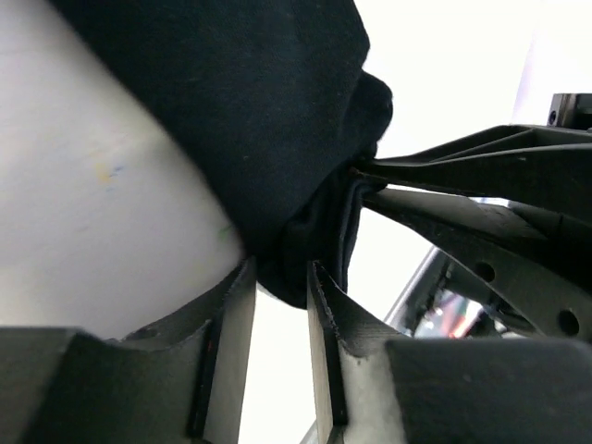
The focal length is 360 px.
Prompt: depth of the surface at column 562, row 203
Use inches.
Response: 4.0 in.

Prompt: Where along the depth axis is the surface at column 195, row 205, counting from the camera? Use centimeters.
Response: It's about 12.2 cm away.

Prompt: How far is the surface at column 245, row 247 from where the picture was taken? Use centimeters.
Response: Close to 15.0 cm.

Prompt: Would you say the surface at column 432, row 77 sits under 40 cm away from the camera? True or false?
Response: True

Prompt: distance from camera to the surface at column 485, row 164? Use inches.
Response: Looks like 4.9 in.

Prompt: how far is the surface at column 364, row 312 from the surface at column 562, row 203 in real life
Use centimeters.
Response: Around 6.6 cm, point to point.

